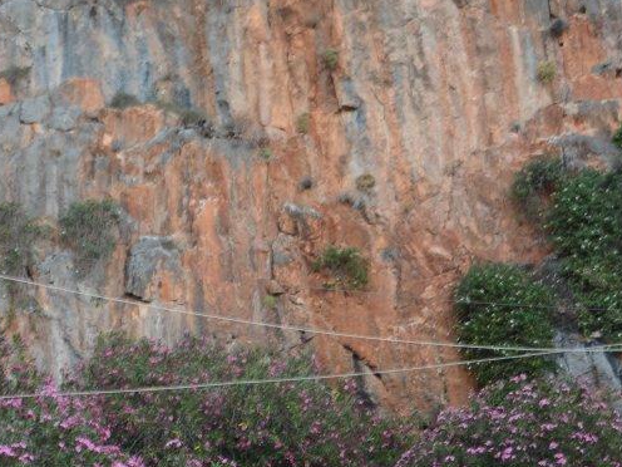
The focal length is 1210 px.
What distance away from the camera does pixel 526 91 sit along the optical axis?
102 feet

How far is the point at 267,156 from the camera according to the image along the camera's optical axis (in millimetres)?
30085

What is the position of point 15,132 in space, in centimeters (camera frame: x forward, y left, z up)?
(2855, 705, 243)

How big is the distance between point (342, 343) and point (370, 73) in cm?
765

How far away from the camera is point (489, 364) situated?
26.3 meters

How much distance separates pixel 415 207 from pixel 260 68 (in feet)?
18.6

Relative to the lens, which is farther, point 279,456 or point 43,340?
point 43,340

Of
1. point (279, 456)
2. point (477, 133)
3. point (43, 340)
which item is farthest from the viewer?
point (477, 133)

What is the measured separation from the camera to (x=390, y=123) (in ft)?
100

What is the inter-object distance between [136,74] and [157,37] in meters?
1.43

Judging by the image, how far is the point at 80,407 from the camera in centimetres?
1666

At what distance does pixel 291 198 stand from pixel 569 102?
24.0ft

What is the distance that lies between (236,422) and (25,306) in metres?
7.97

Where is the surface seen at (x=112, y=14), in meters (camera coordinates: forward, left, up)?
(31.81, 5.23, 5.76)

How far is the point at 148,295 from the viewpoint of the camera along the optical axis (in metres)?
26.5

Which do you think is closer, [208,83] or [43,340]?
[43,340]

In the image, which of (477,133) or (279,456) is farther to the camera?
(477,133)

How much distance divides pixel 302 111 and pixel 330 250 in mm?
4552

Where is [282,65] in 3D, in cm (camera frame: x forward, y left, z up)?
(3176, 77, 432)

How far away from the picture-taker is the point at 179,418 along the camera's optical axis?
18691 millimetres

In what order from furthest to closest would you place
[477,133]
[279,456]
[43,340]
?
[477,133]
[43,340]
[279,456]

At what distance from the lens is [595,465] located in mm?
17523

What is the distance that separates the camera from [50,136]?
28.7m
